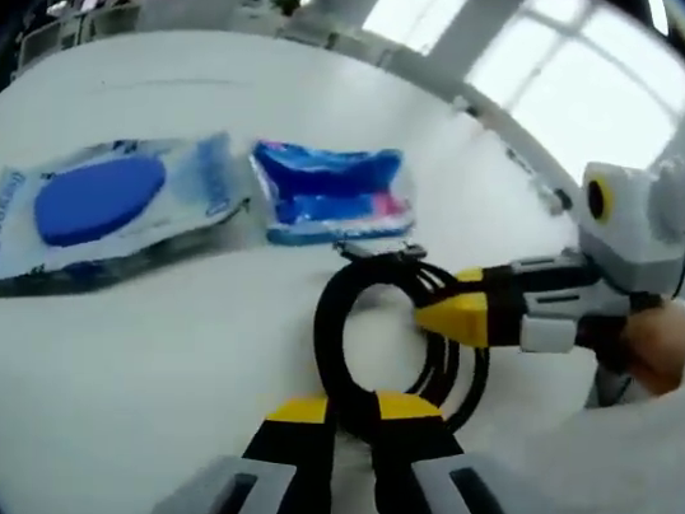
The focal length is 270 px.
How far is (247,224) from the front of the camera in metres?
0.166

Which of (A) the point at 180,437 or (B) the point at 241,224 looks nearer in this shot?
(A) the point at 180,437

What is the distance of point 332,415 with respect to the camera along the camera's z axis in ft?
0.263

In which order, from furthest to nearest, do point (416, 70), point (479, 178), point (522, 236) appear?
1. point (416, 70)
2. point (479, 178)
3. point (522, 236)

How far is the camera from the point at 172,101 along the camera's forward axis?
228 mm

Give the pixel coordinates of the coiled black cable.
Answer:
[400, 335]

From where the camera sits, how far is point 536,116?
1.537m

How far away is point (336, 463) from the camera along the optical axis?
0.100 m

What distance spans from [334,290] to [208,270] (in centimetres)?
7.1

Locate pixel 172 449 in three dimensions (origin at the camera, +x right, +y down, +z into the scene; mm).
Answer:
(-73, 80, 75)

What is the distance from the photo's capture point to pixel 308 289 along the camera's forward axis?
156 mm

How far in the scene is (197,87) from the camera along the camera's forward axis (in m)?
0.267

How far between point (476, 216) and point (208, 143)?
32.4 centimetres

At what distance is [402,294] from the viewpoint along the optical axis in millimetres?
185

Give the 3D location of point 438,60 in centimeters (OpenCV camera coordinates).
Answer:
(99.9, -210.4, 216.9)

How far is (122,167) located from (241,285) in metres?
0.127

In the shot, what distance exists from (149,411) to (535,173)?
58.93 inches

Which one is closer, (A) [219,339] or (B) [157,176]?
(A) [219,339]
